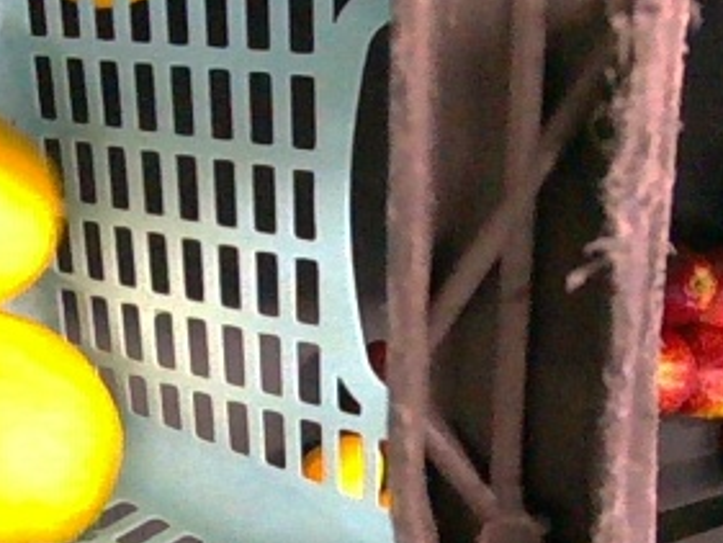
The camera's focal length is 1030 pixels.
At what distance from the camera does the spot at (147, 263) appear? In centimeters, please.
32.3 centimeters.
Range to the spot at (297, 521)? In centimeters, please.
The depth is 31.2 centimeters.
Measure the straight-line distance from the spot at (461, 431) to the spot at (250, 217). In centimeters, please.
approx 23.2 centimeters
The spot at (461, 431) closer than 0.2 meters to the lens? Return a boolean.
True
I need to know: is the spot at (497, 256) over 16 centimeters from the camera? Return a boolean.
False
